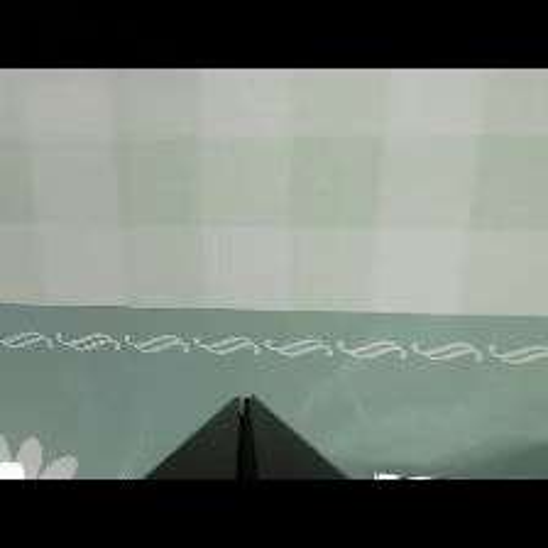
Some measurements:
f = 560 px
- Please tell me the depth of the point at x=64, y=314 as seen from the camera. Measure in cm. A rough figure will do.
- The depth is 30 centimetres.
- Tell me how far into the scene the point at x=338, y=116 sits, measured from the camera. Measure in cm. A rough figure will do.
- Depth: 25 centimetres.
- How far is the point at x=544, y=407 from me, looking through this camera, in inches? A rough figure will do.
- Estimated at 11 inches.
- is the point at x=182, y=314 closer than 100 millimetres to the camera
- No.
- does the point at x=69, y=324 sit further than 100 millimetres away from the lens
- Yes.
